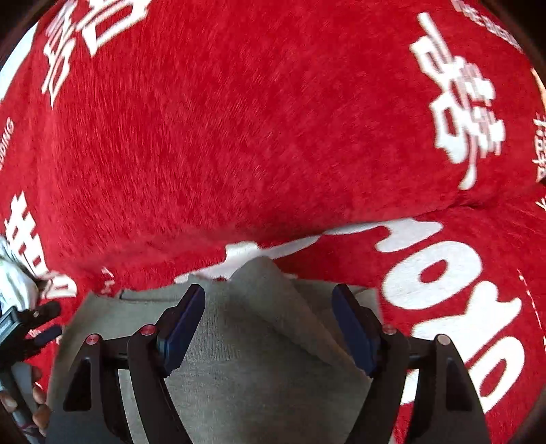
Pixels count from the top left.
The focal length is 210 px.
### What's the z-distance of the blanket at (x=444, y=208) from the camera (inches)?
Roughly 8 in from the viewpoint.

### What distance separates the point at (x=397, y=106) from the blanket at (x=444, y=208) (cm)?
Approximately 16 cm.

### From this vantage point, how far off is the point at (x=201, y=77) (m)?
Roughly 0.12 m from the viewpoint.

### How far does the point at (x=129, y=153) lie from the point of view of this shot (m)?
Close to 0.15 m.

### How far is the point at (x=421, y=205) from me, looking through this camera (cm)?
20 cm, roughly.

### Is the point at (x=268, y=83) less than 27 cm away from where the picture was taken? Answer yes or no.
yes

